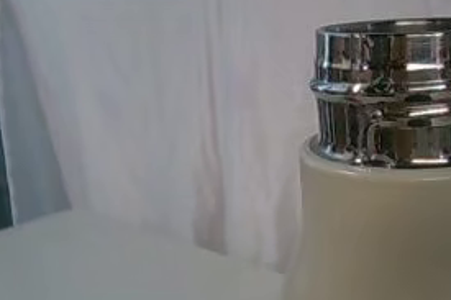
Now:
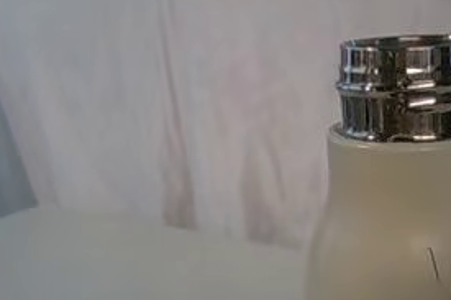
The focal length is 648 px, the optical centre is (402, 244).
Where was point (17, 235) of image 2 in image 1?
[46, 242]
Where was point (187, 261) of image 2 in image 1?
[217, 293]
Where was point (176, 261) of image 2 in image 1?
[205, 292]
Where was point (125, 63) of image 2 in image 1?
[167, 72]
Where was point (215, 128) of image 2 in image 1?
[255, 150]
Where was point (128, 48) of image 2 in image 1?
[171, 58]
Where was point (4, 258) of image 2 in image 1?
[32, 270]
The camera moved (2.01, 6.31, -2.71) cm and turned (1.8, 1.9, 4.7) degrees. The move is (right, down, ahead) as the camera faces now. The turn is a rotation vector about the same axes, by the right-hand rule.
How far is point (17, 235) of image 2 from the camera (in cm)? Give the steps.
Match in image 1: (46, 242)
Lens distortion: too large to triangulate
Estimated depth ≈ 72.6 cm
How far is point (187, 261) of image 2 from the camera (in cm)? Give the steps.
Match in image 1: (217, 293)
Lens distortion: small
Without the rotation = (217, 293) rotated by (-1.8, -1.9, -4.7) degrees = (198, 330)
Parallax in y = 330 - 261 = 69 px
Pixels from centre = 330 - 244 = 86 px
Depth = (focal length * move down - pixels from centre * move ahead) / parallax = (648 * 6.31 - 86 * (-2.71)) / 69 = (4088.88 - (-233.06)) / 69 = 4321.94 / 69 = 62.6 cm
